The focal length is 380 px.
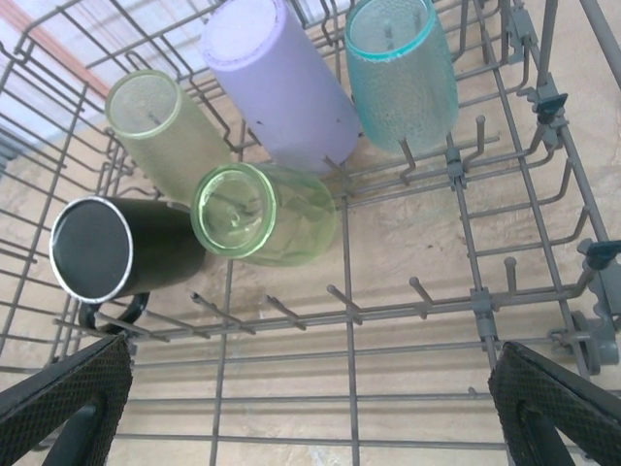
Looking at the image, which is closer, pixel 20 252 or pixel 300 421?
pixel 300 421

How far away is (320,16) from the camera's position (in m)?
0.514

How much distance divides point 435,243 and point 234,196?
6.39 inches

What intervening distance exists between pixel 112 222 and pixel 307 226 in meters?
0.142

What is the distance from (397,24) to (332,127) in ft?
0.276

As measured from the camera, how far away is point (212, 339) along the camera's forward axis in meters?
0.355

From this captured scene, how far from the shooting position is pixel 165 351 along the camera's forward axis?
14.62 inches

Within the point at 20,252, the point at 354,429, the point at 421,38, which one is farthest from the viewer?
the point at 20,252

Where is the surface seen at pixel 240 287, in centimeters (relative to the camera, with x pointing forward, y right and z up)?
(36.7, -6.5, -5.5)

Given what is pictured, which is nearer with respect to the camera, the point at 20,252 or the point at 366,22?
the point at 366,22

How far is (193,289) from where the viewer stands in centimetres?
39.0

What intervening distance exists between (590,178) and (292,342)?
25.9 centimetres

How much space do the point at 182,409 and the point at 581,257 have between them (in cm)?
34.0

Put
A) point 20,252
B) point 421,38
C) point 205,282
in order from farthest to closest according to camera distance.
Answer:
1. point 20,252
2. point 205,282
3. point 421,38

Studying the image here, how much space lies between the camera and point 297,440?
0.285m

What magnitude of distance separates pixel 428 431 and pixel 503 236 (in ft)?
0.487

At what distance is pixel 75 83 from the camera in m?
0.610

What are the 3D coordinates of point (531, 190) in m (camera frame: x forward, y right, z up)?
(0.252, 0.148, 0.026)

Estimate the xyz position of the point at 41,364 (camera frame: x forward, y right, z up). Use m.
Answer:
(0.444, -0.313, -0.157)

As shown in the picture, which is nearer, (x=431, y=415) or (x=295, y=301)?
(x=431, y=415)

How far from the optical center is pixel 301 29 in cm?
23.8

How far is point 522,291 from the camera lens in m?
0.233

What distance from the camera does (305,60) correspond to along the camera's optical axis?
0.241 meters
